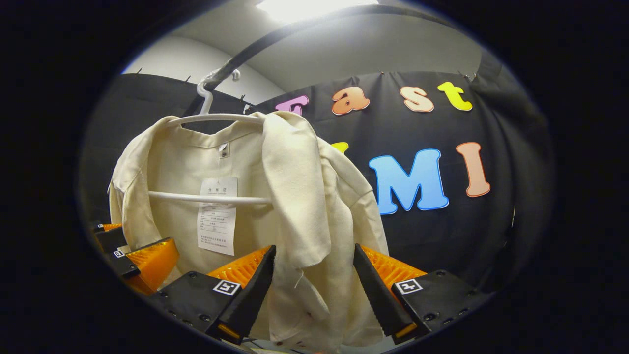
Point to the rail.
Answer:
(274, 39)

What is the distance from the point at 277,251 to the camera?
0.419 ft

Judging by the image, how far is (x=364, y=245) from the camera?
144 mm

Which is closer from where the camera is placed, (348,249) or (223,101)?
(348,249)

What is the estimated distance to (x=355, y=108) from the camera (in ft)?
2.634

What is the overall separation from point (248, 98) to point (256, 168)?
2383 mm

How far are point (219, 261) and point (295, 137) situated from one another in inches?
6.51

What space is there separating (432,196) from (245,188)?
0.664 metres

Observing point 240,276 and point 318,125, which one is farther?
point 318,125

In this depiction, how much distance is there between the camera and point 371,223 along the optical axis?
0.479 feet

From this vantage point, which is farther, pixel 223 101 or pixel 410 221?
pixel 223 101

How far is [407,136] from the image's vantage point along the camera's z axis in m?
0.628

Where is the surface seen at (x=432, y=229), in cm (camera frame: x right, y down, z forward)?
(47.5, 22.4, 47.8)

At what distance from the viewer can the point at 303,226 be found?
9.2 cm

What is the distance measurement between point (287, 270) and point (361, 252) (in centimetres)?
6.4

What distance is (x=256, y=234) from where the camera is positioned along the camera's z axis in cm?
14.7

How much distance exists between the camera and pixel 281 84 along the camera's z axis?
2.221 m

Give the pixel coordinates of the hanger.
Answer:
[215,118]

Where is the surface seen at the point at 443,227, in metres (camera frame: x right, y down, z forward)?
(0.526, 0.217, 0.455)
